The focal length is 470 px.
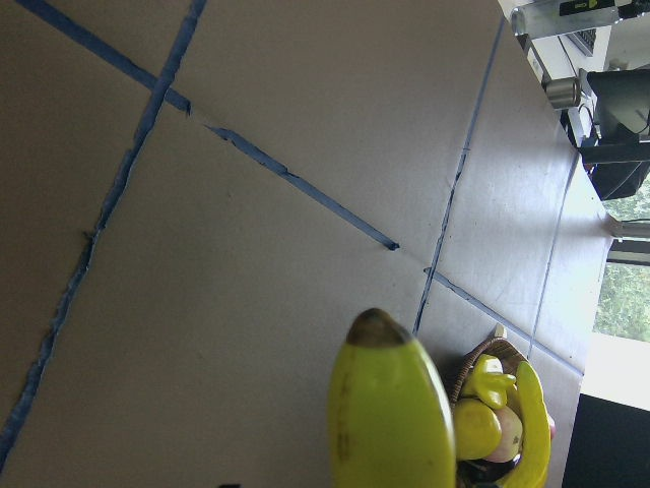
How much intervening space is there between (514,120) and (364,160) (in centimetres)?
37.8

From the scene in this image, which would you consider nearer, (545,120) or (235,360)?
(235,360)

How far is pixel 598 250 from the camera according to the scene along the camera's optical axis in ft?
3.78

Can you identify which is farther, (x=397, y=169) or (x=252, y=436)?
(x=397, y=169)

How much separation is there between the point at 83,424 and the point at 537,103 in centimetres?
80.0

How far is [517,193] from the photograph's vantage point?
2.515ft

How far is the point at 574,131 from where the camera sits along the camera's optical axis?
1148mm

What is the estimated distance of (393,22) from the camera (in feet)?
1.63

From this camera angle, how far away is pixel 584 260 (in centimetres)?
107.3

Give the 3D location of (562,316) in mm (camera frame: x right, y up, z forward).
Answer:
(496, -147, 989)

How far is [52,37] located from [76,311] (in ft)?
0.53

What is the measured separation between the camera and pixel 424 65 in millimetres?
545

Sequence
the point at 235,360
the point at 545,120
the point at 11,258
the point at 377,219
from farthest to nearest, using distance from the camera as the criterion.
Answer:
the point at 545,120 > the point at 377,219 > the point at 235,360 > the point at 11,258

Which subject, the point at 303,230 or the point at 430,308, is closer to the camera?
the point at 303,230

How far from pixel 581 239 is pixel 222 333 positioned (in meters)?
0.93

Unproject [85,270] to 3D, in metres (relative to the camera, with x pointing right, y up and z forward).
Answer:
(-0.150, -0.015, 0.295)

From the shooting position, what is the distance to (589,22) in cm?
85.1

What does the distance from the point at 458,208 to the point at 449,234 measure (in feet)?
0.13

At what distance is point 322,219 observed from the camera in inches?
17.49

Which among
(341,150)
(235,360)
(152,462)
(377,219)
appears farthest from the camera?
(377,219)

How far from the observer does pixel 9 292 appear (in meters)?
0.27

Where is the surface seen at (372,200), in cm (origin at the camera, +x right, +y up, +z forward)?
(4.9, 4.8, 49.6)

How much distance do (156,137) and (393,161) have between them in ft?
0.90
